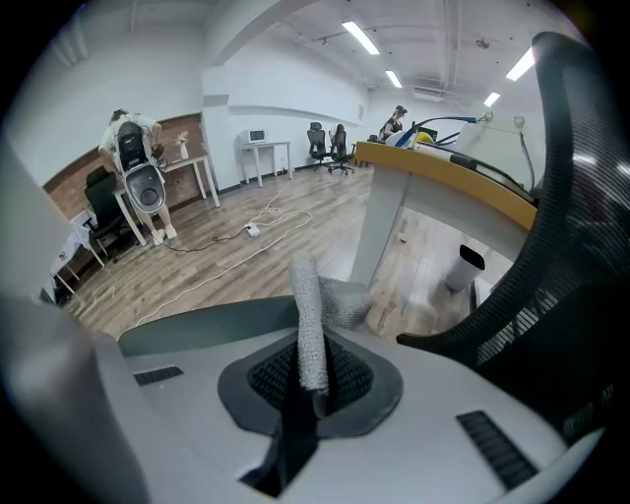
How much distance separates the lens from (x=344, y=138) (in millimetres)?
2795

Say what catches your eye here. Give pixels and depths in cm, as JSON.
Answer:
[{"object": "grey cloth", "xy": [311, 331], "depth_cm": 8.8}]

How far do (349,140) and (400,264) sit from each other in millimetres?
4844

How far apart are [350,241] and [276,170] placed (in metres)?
2.79

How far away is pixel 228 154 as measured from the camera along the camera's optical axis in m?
2.06

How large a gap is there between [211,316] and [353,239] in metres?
1.25

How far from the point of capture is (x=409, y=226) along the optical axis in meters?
1.48

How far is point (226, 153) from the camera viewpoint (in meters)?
2.02

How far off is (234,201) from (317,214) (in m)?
1.31

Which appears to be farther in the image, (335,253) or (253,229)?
(253,229)

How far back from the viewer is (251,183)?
2671mm

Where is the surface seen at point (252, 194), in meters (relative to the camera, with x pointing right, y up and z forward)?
(-1.026, 0.946, 2.185)

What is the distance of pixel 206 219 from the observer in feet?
5.25

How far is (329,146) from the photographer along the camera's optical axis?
3412 millimetres

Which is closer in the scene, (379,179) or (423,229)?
(379,179)

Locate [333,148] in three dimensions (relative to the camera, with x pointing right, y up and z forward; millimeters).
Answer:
(393, 2463, 3041)

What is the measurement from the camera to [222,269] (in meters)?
1.00

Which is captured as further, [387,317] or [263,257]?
[263,257]
